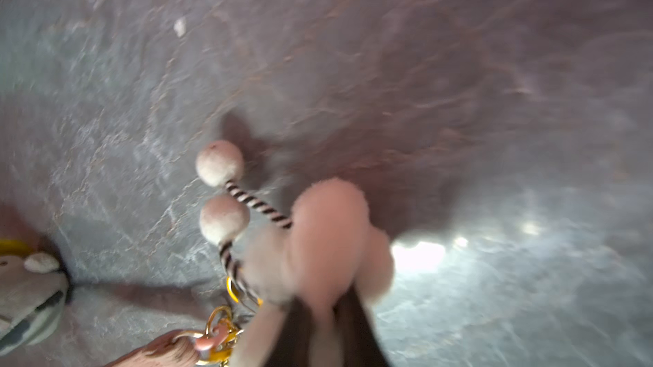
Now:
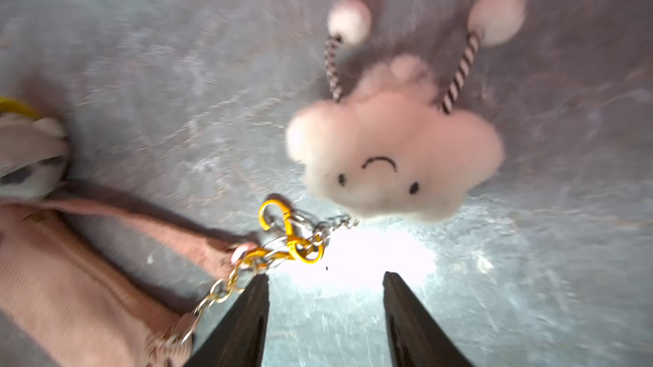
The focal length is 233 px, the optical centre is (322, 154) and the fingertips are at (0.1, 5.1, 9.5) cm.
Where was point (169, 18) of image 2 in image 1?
[113, 102]
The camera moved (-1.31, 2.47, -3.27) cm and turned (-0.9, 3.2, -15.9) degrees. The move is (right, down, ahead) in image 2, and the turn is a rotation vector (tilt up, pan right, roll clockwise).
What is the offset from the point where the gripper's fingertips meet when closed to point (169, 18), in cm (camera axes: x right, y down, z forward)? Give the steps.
Same point in image 1: (113, 102)
Lens distortion: small
With the camera's turn undone = (113, 102) rotated by (0.9, -3.2, 15.9) degrees = (112, 35)
Disparity in x = 112 - 169 = -57 px
Pixels from centre = 112 - 322 = -210 px
Depth = (focal length * move right - pixels from centre * move ahead) / disparity = (233 * (-1.31) - (-210) * (-3.27)) / (-57) = (-305.23 - 686.7) / (-57) = -991.93 / (-57) = 17.4 cm
Right of the camera ≈ -11.5 cm
Down from the camera ≈ -9.5 cm
From the fingertips = (right, down, depth) - fingertips = (-11.5, -9.5, 17.4) - (0.1, 5.1, 9.5) = (-11.6, -14.6, 7.9) cm
Between the fingers? no
